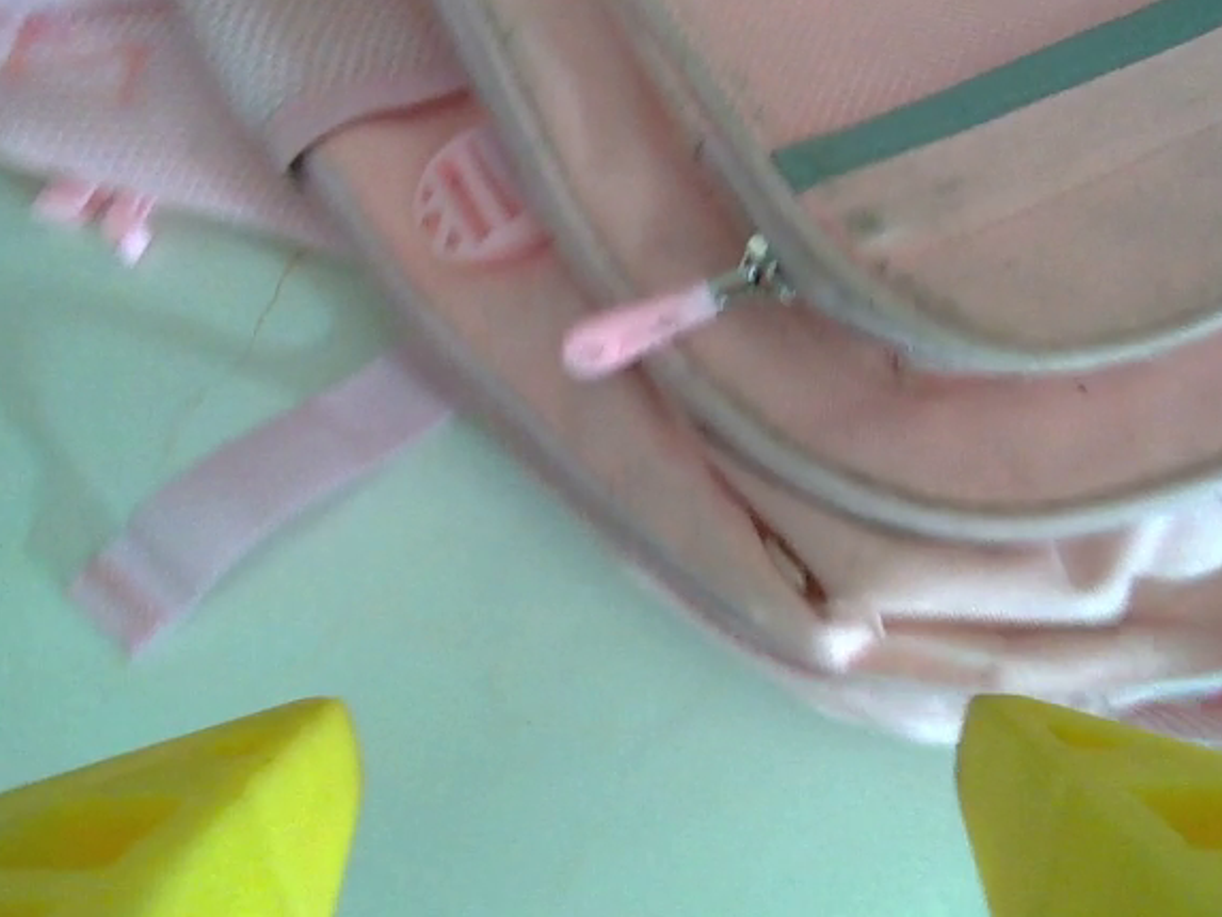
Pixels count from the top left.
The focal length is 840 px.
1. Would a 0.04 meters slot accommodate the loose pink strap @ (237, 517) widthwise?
Yes
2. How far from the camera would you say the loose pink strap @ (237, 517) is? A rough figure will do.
About 22 centimeters.
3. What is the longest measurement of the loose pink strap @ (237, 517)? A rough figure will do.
10 centimeters end to end.
